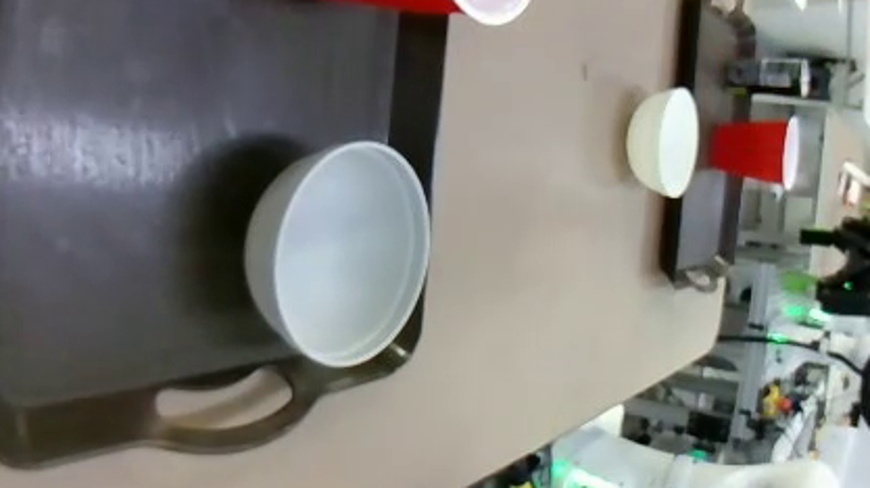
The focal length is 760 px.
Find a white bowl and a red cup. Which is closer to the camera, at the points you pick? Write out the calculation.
White bowl: pixel (336, 236), depth ≈ 40.8 cm
Red cup: pixel (758, 149), depth ≈ 96.5 cm
Comparison: 40.8 < 96.5
Closer to the camera: white bowl
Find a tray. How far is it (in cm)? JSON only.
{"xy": [142, 96], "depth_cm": 30.5}
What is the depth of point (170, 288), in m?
0.334
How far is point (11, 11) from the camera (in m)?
0.241
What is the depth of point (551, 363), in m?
0.703
